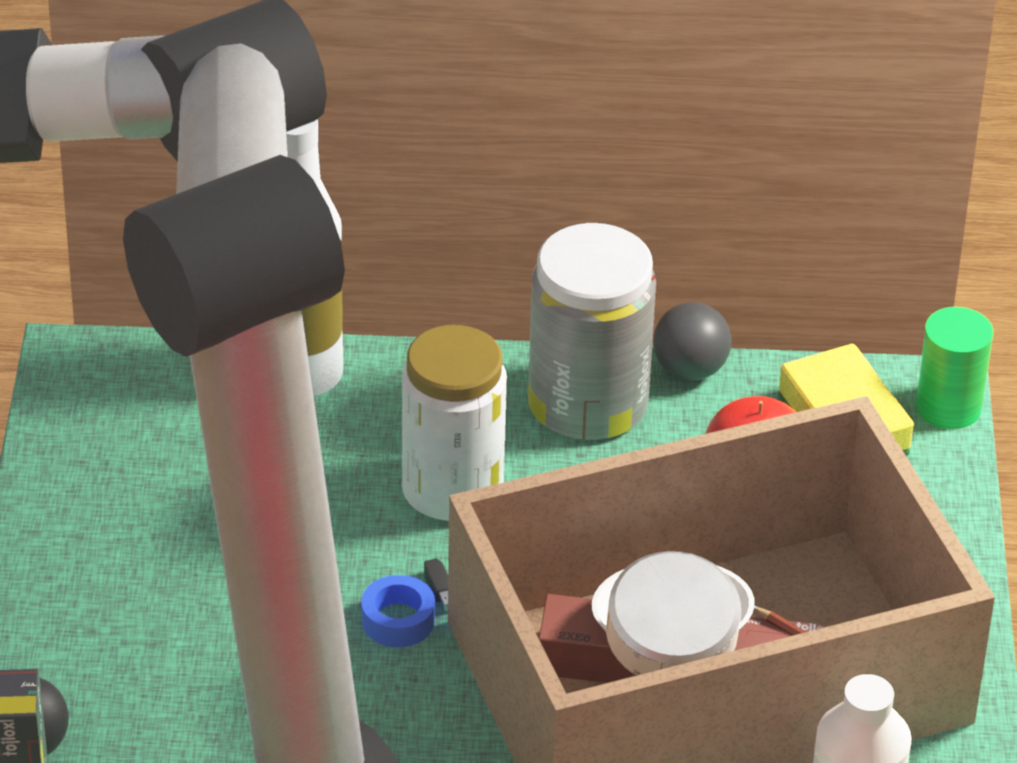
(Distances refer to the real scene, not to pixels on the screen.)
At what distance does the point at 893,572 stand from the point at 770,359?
10.33 inches

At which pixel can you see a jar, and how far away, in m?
(591, 331), 2.551 m

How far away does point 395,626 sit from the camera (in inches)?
97.08

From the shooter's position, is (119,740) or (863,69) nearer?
(119,740)

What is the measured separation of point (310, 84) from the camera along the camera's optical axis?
227.8 centimetres

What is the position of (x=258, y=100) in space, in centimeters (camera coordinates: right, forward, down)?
(-14.6, 215.1, -16.4)

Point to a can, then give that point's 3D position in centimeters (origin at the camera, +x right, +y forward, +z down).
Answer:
(671, 612), at (10.4, 234.5, 14.7)

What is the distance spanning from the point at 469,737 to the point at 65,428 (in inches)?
16.13

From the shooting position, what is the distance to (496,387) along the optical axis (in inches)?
98.52

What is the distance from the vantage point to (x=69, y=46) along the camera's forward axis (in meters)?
2.306

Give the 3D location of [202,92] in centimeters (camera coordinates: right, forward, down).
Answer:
(-18.1, 217.1, -17.0)

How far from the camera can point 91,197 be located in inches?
117.09

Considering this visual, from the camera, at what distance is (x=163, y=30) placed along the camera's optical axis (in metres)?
2.857

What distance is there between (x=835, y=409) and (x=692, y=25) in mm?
467

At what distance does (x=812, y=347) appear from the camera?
3059 millimetres

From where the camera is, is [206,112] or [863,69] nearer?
[206,112]

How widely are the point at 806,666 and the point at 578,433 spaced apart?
1.136 feet

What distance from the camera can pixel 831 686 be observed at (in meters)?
2.358
